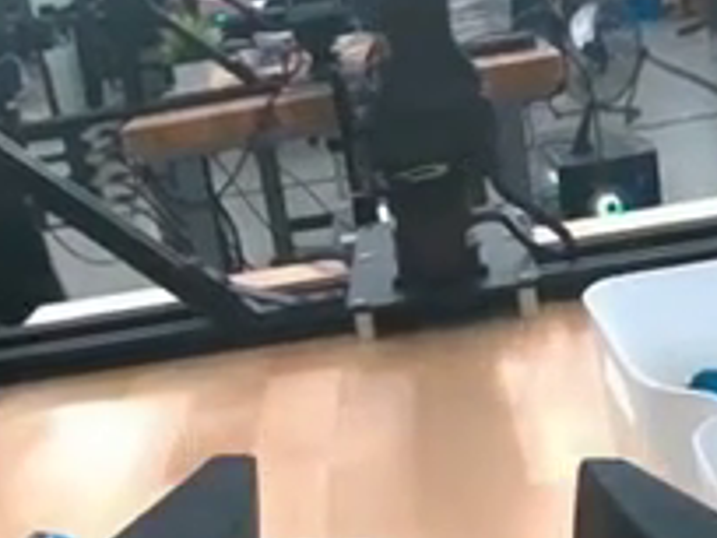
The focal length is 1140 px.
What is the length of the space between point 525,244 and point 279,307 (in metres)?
0.175

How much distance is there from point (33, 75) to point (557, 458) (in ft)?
6.785

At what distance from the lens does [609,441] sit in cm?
55.0

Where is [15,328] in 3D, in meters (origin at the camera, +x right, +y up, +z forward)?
(-0.250, -0.044, 0.824)

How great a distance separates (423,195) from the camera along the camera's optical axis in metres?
0.753

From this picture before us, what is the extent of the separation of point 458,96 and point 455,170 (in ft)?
0.180

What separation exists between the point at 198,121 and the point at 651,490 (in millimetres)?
1954

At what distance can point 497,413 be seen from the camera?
60.6cm

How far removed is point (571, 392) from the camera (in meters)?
0.615

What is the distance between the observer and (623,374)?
0.451m

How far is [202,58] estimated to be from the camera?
7.383 ft

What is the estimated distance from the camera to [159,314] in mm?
806

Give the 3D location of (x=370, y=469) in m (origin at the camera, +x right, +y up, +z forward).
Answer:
(0.006, -0.100, 0.565)

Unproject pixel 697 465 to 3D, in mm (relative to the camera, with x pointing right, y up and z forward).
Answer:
(122, -71, 410)

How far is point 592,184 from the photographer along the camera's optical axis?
9.250ft

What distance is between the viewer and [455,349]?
0.704m
